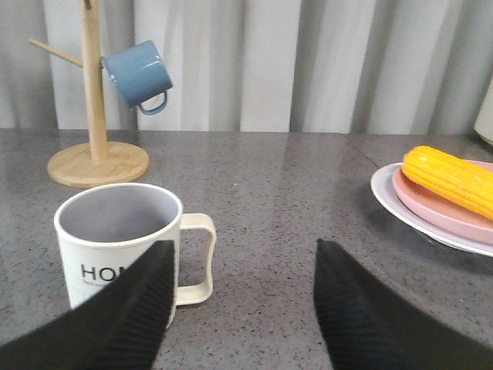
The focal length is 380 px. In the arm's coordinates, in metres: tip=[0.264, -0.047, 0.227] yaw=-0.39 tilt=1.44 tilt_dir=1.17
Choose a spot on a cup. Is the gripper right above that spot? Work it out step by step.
Cup: at (137, 73)
Going straight down, the gripper lands: below the image
Error right in the image ≈ -0.130 m
Error up in the image ≈ 0.391 m
Image right, in the arm's axes = (cos(yaw), sin(yaw)) = (cos(-0.39), sin(-0.39)) = (0.925, -0.380)
Image up, in the arm's axes = (-sin(yaw), cos(yaw)) = (0.380, 0.925)
Move = error right × image right + error up × image up = -0.130 × (0.925, -0.380) + 0.391 × (0.380, 0.925) = (0.028, 0.411) m
Goal = tip + move = (0.264, -0.047) + (0.028, 0.411) = (0.292, 0.364) m
Length of the move = √(0.028² + 0.411²) = 0.412 m
Lined up (within 0.02 m)? 0.412 ≥ 0.02, so no
